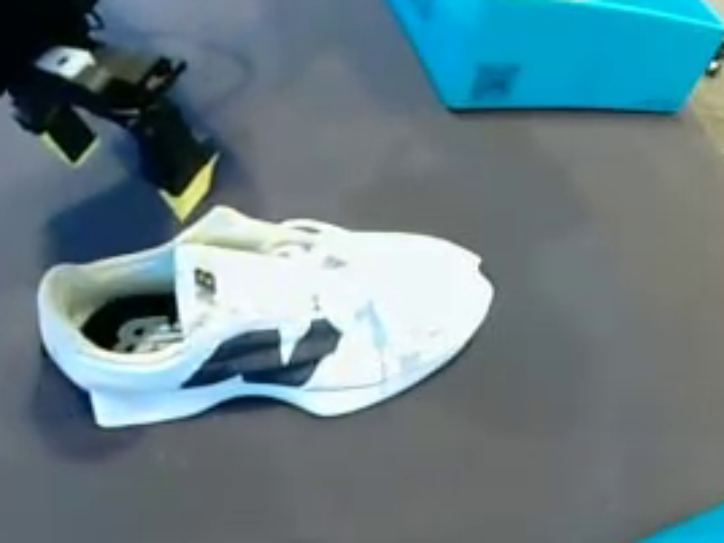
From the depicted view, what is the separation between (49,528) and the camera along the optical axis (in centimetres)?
31.2

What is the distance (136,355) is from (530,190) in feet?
1.180

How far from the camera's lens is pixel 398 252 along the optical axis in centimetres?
38.0

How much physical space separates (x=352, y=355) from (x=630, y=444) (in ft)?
0.745

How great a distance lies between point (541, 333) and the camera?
42.2 cm

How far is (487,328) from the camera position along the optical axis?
419mm

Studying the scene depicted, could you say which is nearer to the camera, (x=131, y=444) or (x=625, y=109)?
(x=131, y=444)

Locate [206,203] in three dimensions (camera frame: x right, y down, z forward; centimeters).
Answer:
(-12.5, -5.8, 45.5)

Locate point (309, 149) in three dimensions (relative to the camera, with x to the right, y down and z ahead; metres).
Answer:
(-0.044, -0.108, 0.493)

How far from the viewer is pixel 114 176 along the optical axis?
0.465 meters

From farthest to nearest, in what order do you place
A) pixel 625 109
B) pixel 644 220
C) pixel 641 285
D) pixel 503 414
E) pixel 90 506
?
pixel 625 109 → pixel 644 220 → pixel 641 285 → pixel 503 414 → pixel 90 506

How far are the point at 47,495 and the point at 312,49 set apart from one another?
1.588 ft

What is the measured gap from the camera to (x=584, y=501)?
0.359 metres

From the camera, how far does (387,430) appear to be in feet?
1.221

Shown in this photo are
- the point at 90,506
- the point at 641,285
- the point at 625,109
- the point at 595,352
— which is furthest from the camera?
the point at 625,109

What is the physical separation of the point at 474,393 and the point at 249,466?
164 millimetres

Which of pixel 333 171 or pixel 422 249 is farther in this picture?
pixel 333 171

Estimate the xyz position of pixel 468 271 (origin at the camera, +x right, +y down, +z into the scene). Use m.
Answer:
(0.071, -0.001, 0.376)

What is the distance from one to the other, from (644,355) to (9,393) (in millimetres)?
499

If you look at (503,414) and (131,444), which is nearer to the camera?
(131,444)

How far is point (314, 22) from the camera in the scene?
0.595 meters

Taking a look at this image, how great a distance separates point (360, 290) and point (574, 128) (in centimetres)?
34.9

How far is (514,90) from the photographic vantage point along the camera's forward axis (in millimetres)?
523
